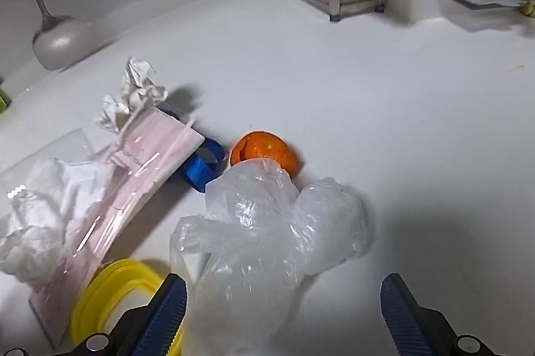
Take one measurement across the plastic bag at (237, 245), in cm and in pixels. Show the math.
Real size ≈ 6.2 cm
Edge pixels: (206, 211), (292, 303)
Size in pixels = √((292 − 206)² + (303 − 211)²) = 126 px
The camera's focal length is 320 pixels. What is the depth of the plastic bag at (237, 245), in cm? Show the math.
Depth = focal length × real size / size in pixels = 320 × 6.2 / 126 = 15.7 cm
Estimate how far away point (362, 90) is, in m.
0.249
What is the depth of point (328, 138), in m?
0.223
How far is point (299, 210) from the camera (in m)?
0.153
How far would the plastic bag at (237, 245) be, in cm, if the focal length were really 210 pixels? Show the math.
Depth = focal length × real size / size in pixels = 210 × 6.2 / 126 = 10.3 cm
